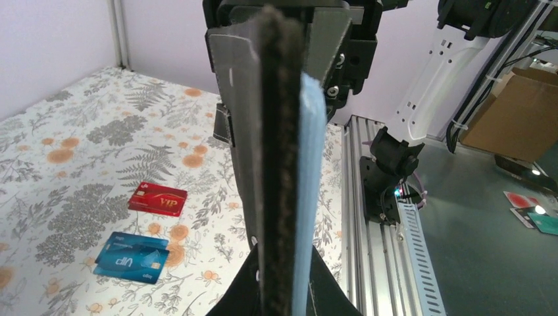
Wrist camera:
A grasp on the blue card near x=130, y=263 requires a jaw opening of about 5.0 centimetres.
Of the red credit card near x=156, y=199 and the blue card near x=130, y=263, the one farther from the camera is the red credit card.
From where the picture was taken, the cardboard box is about 81.0 centimetres away.
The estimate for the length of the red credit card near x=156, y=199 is 8.7 centimetres.
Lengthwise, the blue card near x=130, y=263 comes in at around 8.6 centimetres.
